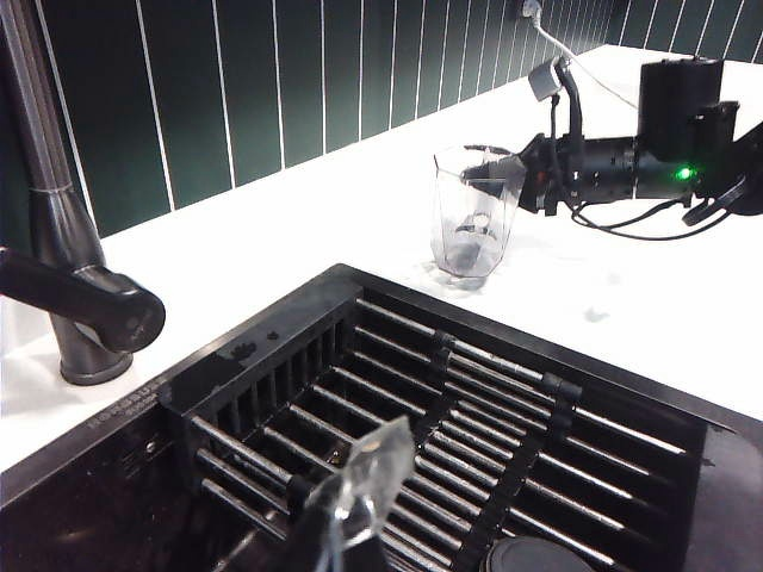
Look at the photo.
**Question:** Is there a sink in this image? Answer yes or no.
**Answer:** Yes.

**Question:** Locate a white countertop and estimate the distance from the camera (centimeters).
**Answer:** (358,191), 74.5 centimetres

